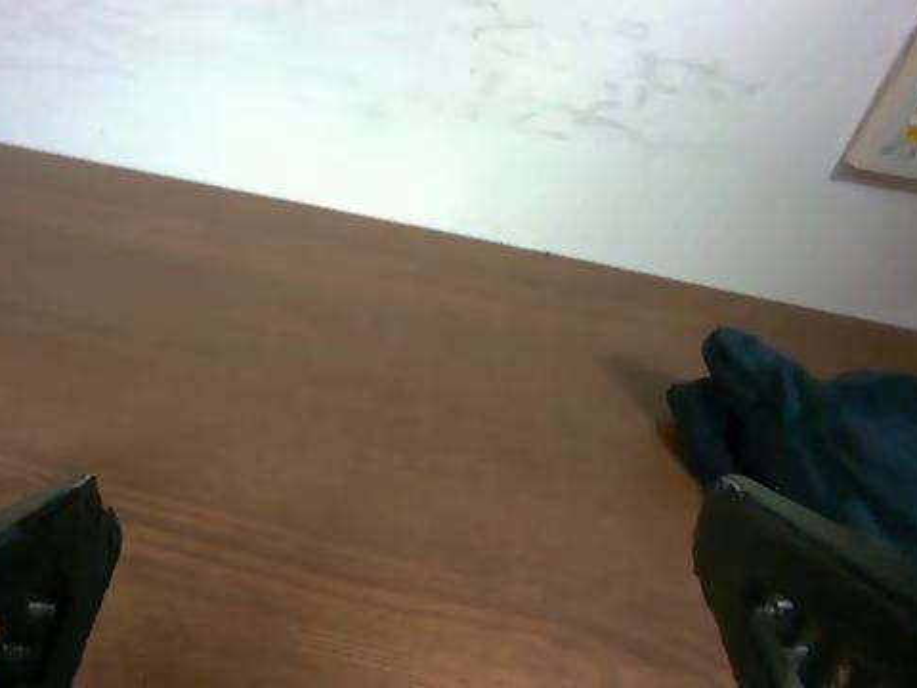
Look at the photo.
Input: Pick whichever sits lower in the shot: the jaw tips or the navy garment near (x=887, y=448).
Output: The jaw tips are lower in the shot.
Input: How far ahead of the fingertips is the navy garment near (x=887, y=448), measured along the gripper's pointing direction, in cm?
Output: Roughly 17.6 centimetres ahead of the tips.
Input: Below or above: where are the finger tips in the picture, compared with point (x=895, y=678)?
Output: The finger tips appear above point (x=895, y=678) in the picture.
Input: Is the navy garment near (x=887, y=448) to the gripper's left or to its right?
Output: right
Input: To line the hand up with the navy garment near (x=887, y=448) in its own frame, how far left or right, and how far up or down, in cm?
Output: Move the gripper 23.0 centimetres right and 9.7 centimetres down.
